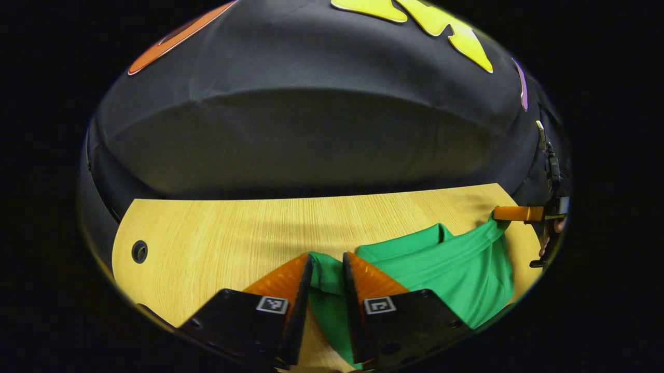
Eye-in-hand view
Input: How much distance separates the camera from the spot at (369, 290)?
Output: 8.2 cm
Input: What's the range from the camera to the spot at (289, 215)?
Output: 20.9 cm
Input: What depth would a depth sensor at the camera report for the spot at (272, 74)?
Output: 12.4 cm
